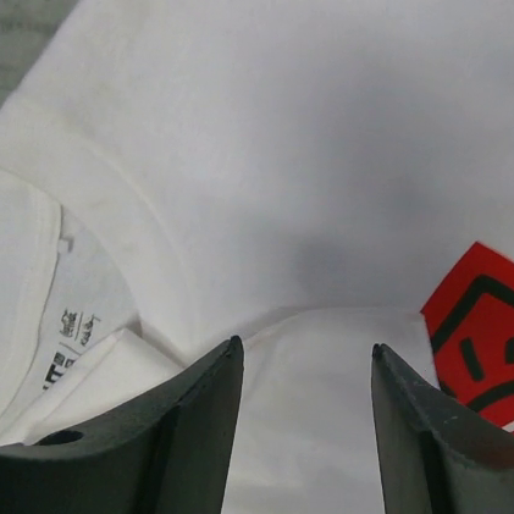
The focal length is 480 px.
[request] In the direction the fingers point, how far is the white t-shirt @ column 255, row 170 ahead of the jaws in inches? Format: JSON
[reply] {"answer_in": 2.7}
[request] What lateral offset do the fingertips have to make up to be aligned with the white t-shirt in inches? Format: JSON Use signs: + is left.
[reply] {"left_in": 0.8}
